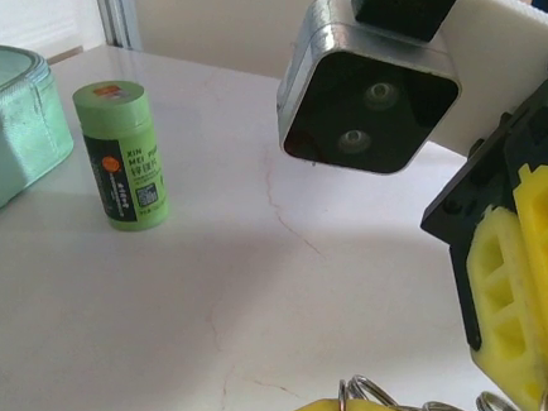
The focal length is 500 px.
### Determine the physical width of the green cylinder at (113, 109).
48mm.

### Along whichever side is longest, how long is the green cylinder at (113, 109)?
114mm.

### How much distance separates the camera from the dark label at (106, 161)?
360mm.

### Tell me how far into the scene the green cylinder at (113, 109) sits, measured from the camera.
339mm.

